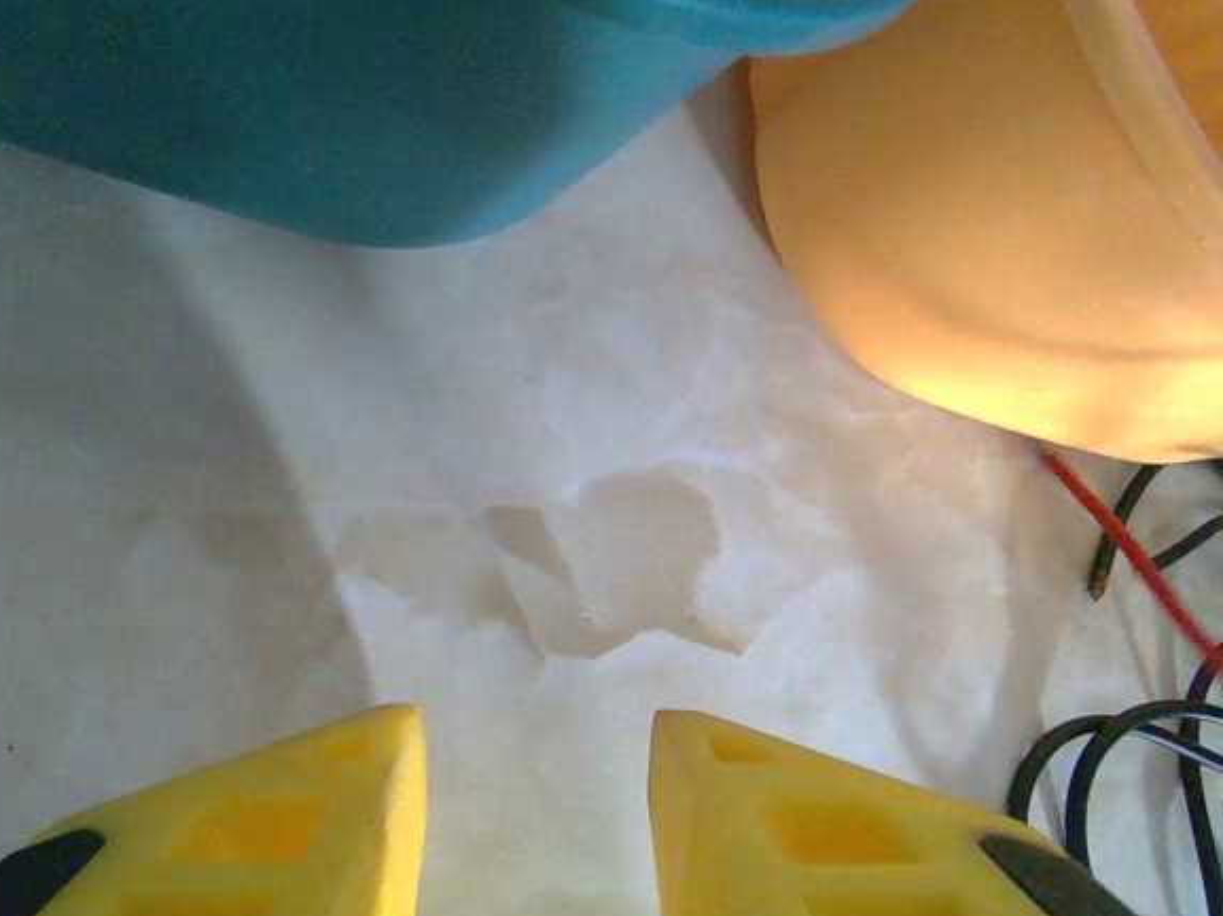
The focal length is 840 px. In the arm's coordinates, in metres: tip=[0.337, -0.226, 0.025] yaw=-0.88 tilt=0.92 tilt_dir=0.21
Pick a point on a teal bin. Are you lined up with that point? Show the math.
Teal bin: at (363, 87)
Spot straight below the gripper: (489, 748)
Gap right in the picture ≈ -0.034 m
Gap up in the picture ≈ 0.054 m
Picture right, in the arm's axes = (cos(yaw), sin(yaw)) = (cos(-0.88), sin(-0.88)) = (0.637, -0.771)
Picture up, in the arm's axes = (-sin(yaw), cos(yaw)) = (0.771, 0.637)
Move = gap right * picture right + gap up * picture up = -0.034 * (0.637, -0.771) + 0.054 * (0.771, 0.637) = (0.020, 0.061) m
New position = tip + move = (0.337, -0.226) + (0.020, 0.061) = (0.357, -0.165) m
Distance to move = sqrt(0.020^2 + 0.061^2) = 0.064 m
Lined up (within 0.02 m)? 0.064 >= 0.02, so no
